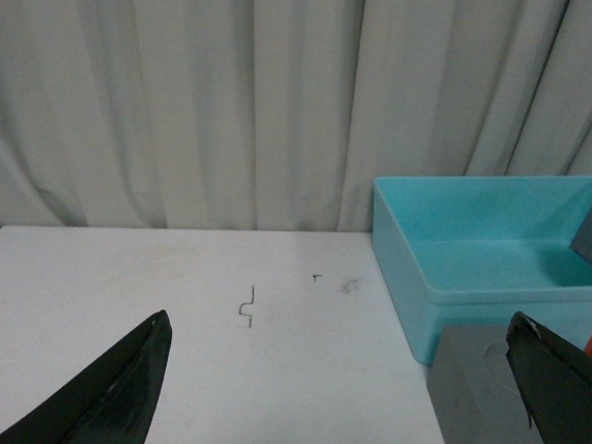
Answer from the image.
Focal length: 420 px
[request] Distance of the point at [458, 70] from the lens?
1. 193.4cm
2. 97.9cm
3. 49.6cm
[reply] 3
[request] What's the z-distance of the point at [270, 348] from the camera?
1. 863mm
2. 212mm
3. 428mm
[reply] 3
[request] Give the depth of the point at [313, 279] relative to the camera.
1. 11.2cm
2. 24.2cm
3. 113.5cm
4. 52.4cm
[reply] 4
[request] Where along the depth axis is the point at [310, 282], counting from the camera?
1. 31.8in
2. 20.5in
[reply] 2
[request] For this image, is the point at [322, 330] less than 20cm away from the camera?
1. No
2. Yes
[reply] 1
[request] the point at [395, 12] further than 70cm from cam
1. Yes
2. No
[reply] 2
